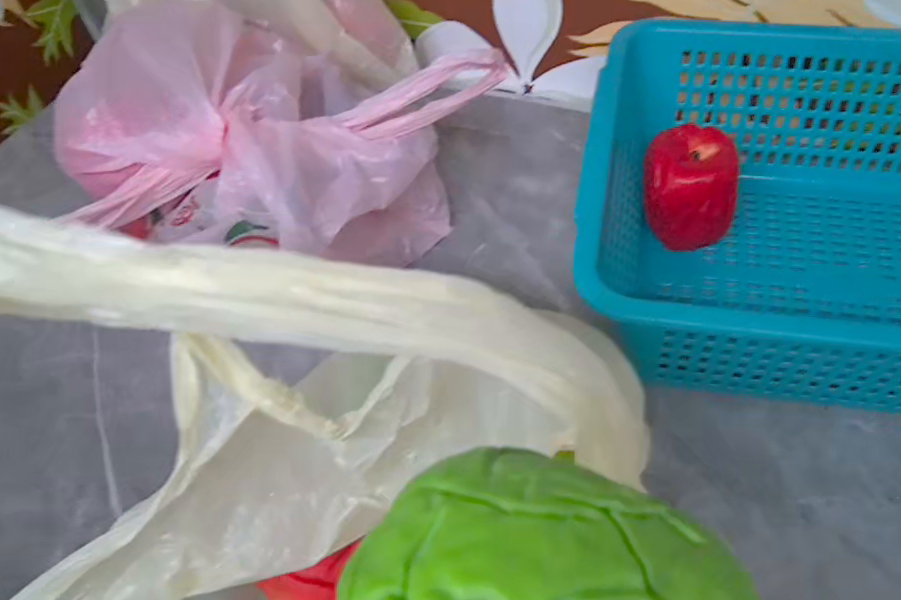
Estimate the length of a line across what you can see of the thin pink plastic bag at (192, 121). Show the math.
Actual size ≈ 24.0 cm
Edges: (58, 98), (431, 162)
Size in pixels = √((431 − 58)² + (162 − 98)²) = 378 px
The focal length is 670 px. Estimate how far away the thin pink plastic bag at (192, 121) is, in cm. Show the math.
Distance from the camera = focal length × actual size ÷ size in pixels = 670 × 24.0 ÷ 378 = 42.5 cm
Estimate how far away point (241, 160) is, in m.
0.41
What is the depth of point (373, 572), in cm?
8.3
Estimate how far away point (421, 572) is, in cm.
8.0
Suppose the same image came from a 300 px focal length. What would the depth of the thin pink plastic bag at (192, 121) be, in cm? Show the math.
Distance from the camera = focal length × actual size ÷ size in pixels = 300 × 24.0 ÷ 378 = 19.0 cm
